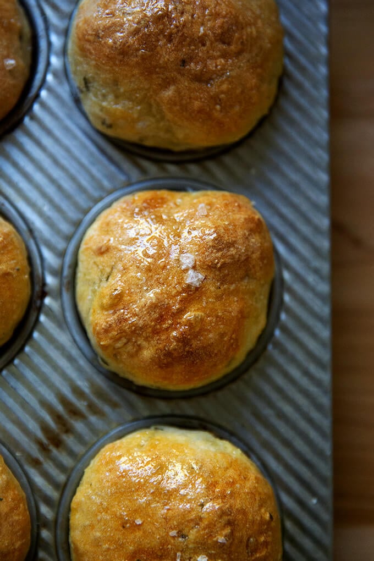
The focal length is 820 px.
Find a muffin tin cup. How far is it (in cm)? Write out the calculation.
Location: (81, 330)
Edge pixels: (73, 236), (249, 367)
Span in the image = sqrt((249 - 73)^2 + (367 - 236)^2) = 219 px
Actual span: about 7.2 cm
Depth = focal length * actual span / span in the image = 820 * 7.2 / 219 = 27.0 cm
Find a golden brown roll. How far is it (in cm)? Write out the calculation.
Location: (175, 286)
Edge pixels: (114, 370), (238, 195)
Span in the image = sqrt((238 - 114)^2 + (370 - 195)^2) = 214 px
Actual span: about 6.7 cm
Depth = focal length * actual span / span in the image = 820 * 6.7 / 214 = 25.7 cm
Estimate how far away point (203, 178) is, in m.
0.27
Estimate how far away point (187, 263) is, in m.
0.25
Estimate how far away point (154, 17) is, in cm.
25.5
